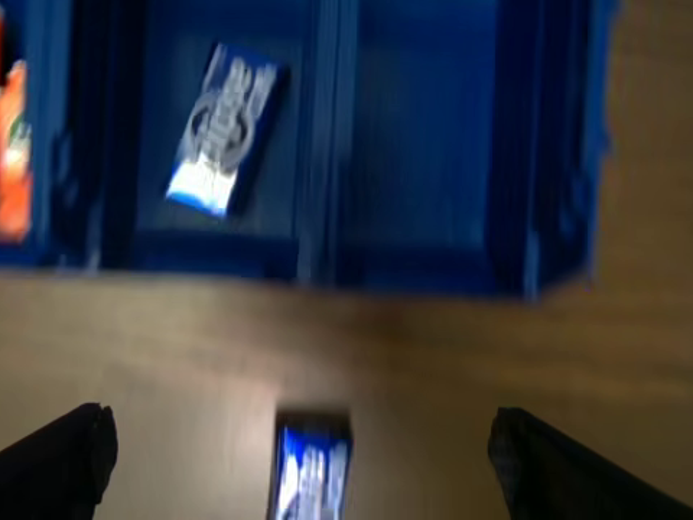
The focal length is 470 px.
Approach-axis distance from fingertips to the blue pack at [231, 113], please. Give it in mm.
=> Around 151 mm
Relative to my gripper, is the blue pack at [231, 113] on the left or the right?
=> Left
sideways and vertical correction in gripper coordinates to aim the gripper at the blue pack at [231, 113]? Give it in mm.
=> Left by 38 mm; up by 32 mm
